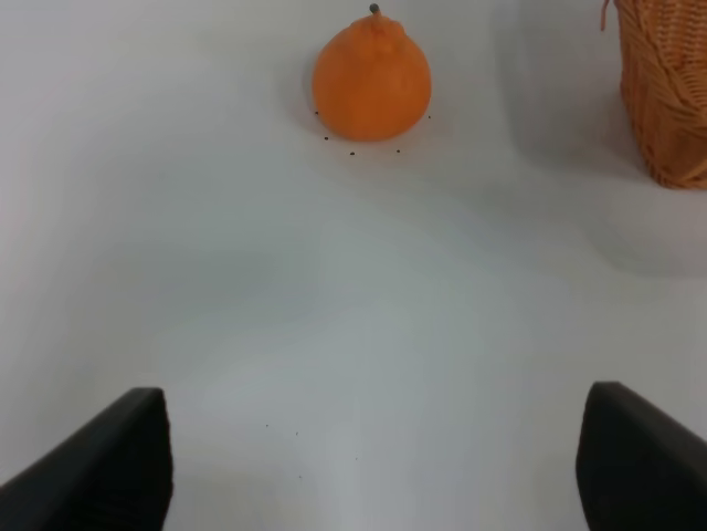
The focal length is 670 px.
(1) I'd like the distance from the camera to pixel column 134, row 343. Use centimeters. No need to be exact.
Solution: approximately 40 cm
(2) Find the depth of pixel column 379, row 96. Use centimeters. No need to be exact.
Solution: approximately 45 cm
(3) distance camera pixel column 603, row 76
Use centimeters. No need to be exact.
Solution: approximately 53 cm
(4) Who's closer to the camera, pixel column 382, row 481 or pixel column 412, row 59?
Solution: pixel column 382, row 481
(5) What's the depth to pixel column 166, row 370, in centimeters? No need to be exact.
Solution: approximately 39 cm
(6) How much is the distance from pixel column 446, row 262 to pixel column 603, row 76, in centimeters? No need to be exact.
Solution: approximately 22 cm
(7) how far is pixel column 166, row 370 from pixel column 379, row 96 in real life
Use centimeters. No need to be exact.
Solution: approximately 22 cm
